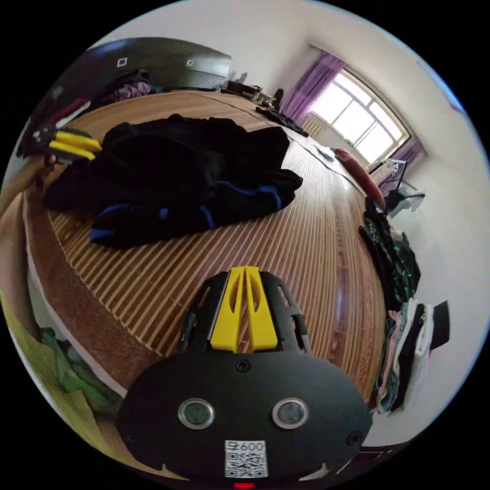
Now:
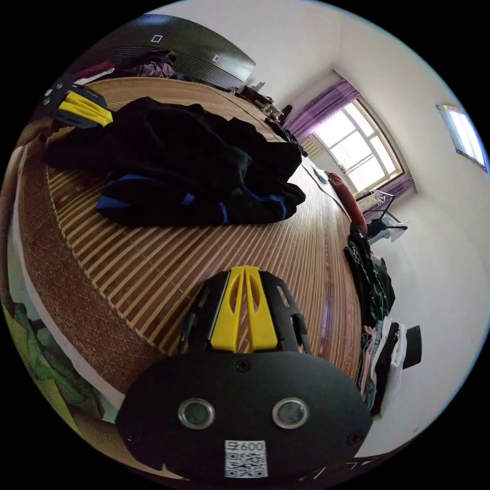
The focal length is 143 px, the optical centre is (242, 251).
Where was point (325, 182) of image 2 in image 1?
[332, 159]
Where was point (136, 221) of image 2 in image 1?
[126, 243]
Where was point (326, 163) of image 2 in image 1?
[331, 139]
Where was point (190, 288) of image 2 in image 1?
[181, 295]
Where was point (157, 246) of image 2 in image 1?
[149, 261]
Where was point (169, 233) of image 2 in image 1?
[159, 247]
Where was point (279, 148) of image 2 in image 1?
[262, 136]
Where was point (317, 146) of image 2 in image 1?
[319, 124]
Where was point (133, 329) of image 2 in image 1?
[133, 336]
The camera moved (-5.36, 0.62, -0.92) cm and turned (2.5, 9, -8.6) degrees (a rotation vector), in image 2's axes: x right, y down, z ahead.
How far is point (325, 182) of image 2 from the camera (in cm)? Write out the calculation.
In image 1: (332, 159)
Lens distortion: too large to triangulate
Depth ≈ 124.3 cm
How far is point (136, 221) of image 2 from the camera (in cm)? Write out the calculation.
In image 1: (126, 243)
Lens distortion: too large to triangulate
Depth ≈ 15.1 cm
